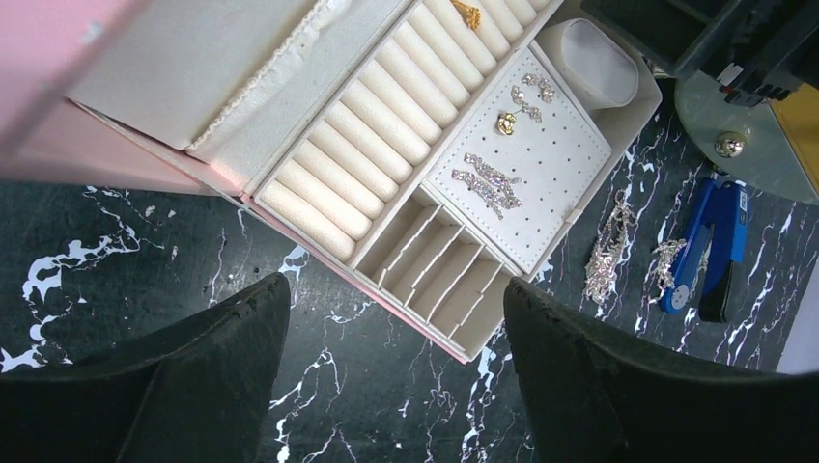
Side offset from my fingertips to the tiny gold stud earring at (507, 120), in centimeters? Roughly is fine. right 6 cm
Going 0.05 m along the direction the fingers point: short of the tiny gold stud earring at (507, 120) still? yes
